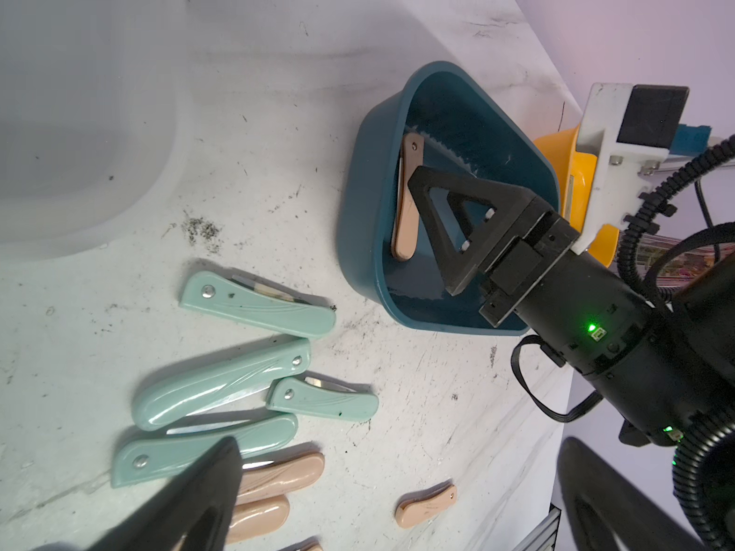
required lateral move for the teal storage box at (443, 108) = right
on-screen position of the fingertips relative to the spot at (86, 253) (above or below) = below
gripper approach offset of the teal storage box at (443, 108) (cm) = 20.4
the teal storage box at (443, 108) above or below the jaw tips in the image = above
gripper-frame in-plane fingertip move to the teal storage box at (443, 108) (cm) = 3.1 right; 8.7 up
